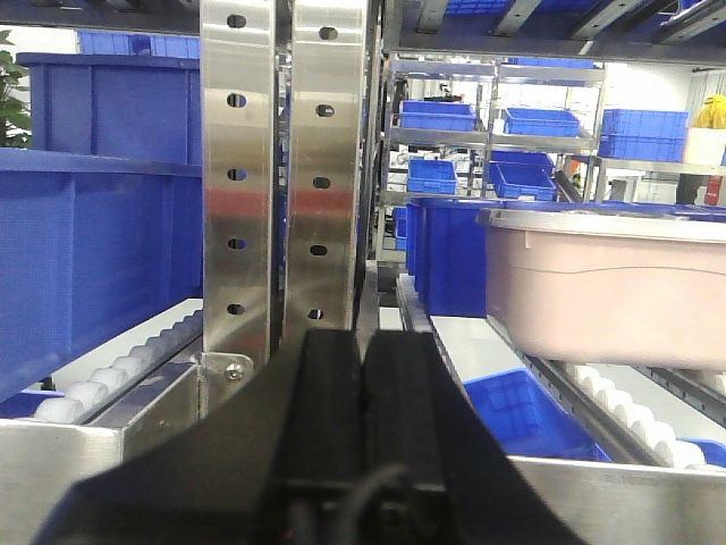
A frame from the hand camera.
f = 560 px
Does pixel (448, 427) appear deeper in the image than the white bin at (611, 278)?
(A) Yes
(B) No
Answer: B
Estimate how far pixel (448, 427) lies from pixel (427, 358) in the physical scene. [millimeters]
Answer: 20 mm
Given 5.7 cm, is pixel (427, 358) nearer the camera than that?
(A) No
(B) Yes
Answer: A
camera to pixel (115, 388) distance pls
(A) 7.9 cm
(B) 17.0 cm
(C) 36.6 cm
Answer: C
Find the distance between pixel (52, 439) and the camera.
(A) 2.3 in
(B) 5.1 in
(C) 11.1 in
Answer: C
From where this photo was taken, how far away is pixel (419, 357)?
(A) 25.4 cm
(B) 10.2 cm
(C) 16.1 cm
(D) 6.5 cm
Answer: B
